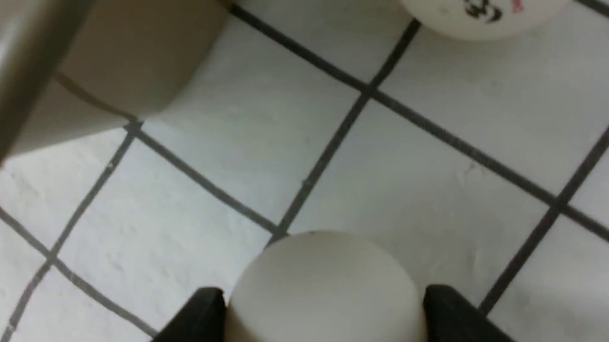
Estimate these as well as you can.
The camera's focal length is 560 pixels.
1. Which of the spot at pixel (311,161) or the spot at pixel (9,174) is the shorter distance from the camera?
The spot at pixel (311,161)
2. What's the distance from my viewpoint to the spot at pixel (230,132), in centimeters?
~14.1 cm
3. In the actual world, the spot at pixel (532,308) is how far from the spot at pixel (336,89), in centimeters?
~6.7 cm
